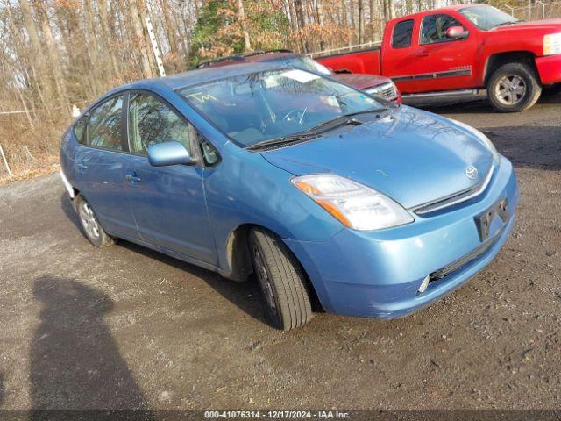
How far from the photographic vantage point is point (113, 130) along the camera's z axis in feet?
14.3

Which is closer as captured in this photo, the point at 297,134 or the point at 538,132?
the point at 297,134

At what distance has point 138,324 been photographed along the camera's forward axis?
3594 millimetres

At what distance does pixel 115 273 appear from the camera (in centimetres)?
462

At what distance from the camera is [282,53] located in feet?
29.7

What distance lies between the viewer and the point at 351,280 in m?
2.56

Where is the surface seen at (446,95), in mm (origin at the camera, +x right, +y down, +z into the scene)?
(3006, -2086, 8805)

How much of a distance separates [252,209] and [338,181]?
21.0 inches

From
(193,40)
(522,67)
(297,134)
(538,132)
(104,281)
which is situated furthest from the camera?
(193,40)

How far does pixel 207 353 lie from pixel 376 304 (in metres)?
1.15

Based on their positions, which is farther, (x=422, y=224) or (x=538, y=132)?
(x=538, y=132)

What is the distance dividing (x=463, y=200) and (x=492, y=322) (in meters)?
0.75

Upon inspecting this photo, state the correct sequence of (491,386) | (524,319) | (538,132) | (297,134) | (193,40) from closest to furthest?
(491,386), (524,319), (297,134), (538,132), (193,40)

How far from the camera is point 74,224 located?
21.8 feet

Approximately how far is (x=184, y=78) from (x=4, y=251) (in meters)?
3.66

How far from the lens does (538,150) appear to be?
5.86m

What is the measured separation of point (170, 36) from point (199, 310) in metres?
29.3

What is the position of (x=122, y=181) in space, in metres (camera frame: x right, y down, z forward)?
(-1.33, -0.24, 4.09)

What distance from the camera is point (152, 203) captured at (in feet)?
12.4

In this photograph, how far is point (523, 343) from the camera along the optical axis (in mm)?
2613

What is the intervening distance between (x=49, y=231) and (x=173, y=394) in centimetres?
458

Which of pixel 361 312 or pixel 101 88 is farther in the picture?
pixel 101 88

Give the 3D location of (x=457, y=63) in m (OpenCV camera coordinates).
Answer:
(3.07, -2.56, 8.47)
